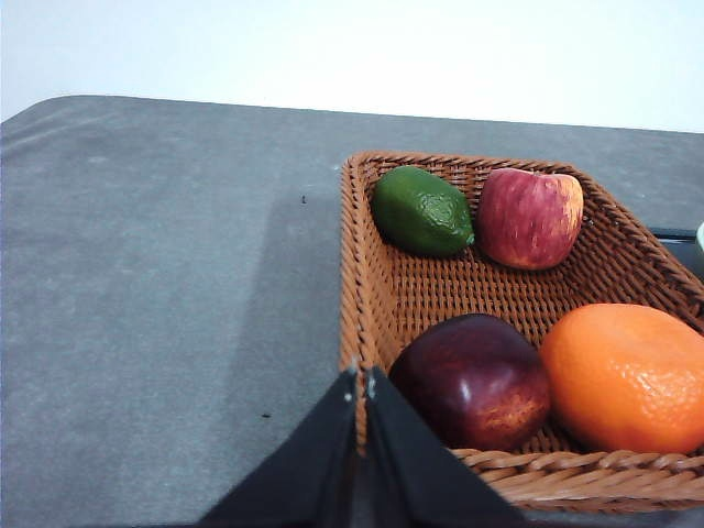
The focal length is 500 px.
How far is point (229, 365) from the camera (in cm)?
28.4
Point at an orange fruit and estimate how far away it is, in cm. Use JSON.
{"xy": [628, 377], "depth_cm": 20.6}
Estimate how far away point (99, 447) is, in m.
0.234
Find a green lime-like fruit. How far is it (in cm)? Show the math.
Position in the image: (421, 209)
Endpoints: (373, 189), (475, 240)
Size in the image = √((475 - 373)² + (240 - 189)²) = 114 px
True size ≈ 8.3 cm
Depth = focal length · true size / size in the image = 500 · 8.3 / 114 = 36.4 cm
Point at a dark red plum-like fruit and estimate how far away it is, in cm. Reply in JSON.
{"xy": [474, 380], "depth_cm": 19.7}
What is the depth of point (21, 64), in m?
0.648
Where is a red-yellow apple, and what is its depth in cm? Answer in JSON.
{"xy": [529, 217], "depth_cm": 33.0}
